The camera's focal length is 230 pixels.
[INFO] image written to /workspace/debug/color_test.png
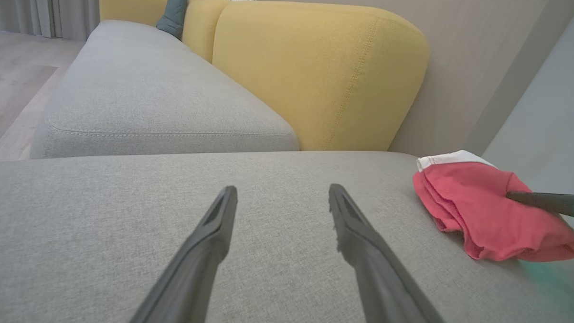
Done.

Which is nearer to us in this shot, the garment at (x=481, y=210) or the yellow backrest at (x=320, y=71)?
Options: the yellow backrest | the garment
the garment
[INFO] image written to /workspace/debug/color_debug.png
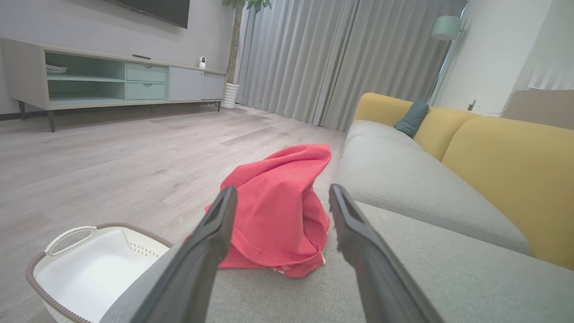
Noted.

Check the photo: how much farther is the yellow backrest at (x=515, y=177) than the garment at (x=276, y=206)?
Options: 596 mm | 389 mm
596 mm
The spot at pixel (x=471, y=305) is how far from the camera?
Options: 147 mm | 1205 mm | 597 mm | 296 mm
296 mm
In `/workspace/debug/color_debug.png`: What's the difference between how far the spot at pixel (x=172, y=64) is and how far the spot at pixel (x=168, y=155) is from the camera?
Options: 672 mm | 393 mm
672 mm
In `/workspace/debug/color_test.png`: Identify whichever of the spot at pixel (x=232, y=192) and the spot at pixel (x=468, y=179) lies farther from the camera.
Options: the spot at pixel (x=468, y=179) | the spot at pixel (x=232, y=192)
the spot at pixel (x=468, y=179)
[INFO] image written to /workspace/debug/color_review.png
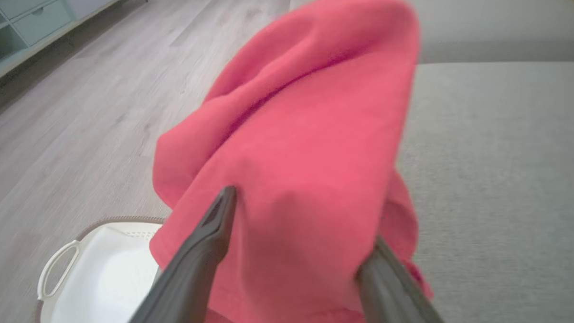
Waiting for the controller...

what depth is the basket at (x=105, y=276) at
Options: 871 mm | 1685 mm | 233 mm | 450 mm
450 mm
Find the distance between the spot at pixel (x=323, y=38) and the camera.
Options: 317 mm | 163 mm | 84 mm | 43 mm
84 mm
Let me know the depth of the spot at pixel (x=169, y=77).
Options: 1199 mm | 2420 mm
1199 mm
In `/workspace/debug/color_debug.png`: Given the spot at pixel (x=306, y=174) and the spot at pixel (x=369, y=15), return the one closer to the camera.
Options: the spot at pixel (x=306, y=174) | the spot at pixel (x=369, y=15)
the spot at pixel (x=306, y=174)
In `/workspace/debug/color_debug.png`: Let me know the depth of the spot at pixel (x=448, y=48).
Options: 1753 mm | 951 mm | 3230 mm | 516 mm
3230 mm
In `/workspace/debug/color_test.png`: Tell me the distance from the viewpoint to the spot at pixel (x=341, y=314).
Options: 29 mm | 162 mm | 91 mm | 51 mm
162 mm
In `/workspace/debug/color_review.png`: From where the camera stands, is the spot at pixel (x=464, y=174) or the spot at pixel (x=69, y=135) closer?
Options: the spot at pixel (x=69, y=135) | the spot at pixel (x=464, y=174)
the spot at pixel (x=464, y=174)
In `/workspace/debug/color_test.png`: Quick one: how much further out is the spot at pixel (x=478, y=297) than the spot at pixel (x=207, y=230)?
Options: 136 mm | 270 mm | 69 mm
136 mm
